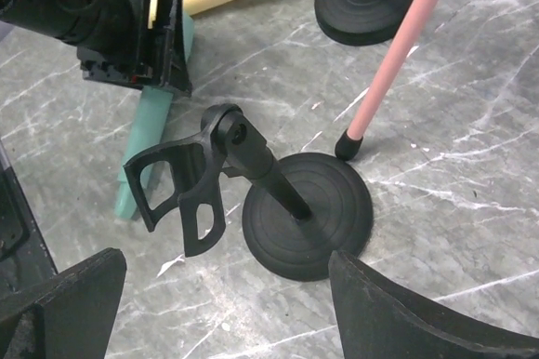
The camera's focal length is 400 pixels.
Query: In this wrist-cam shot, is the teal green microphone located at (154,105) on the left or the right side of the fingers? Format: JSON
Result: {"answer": "left"}
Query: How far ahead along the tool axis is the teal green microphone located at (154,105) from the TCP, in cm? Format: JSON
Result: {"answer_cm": 27.6}
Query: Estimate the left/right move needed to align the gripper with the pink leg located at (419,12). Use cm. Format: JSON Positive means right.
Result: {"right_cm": 11.7}
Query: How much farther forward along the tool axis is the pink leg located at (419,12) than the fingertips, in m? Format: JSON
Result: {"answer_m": 0.172}
